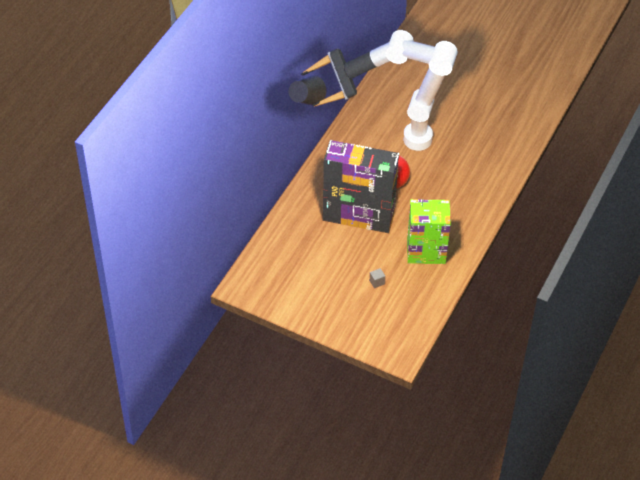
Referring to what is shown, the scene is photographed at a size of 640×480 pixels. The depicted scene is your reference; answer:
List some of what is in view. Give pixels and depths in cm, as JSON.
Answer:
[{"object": "block", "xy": [377, 278], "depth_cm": 336.2}]

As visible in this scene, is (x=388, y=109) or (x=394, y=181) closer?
(x=394, y=181)

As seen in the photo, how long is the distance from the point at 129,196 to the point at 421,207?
0.683 meters

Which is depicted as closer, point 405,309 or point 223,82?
point 405,309

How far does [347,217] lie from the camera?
3.476 m

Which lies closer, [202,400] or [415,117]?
[415,117]

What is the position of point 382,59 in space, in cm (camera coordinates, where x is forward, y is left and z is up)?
(352.9, -14.8, 42.7)

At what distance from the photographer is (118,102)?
127.25 inches

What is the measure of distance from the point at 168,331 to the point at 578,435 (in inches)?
46.23

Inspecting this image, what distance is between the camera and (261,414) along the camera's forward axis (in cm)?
418.6

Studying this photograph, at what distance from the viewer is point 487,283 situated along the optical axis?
4.480 meters

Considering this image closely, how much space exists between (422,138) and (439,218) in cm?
36.4

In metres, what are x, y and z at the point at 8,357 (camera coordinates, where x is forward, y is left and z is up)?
(4.296, 0.897, -0.338)

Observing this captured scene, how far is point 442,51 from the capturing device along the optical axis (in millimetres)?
3407

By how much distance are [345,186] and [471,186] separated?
359mm

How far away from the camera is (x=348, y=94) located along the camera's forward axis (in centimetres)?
358.3

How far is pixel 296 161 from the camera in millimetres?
4485

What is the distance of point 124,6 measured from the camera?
5.215 m
